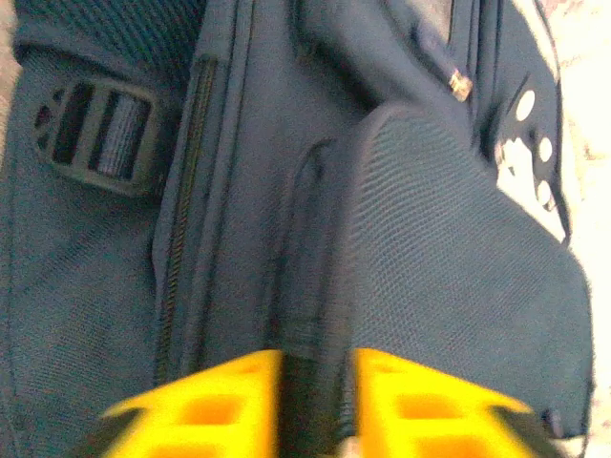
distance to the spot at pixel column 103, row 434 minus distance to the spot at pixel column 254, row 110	-0.07 meters
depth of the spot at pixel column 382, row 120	0.12 meters
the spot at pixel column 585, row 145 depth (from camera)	0.71 meters
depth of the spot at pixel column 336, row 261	0.09 meters
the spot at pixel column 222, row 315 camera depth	0.11 meters
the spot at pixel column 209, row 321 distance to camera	0.11 meters
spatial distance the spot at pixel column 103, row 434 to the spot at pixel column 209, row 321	0.05 meters
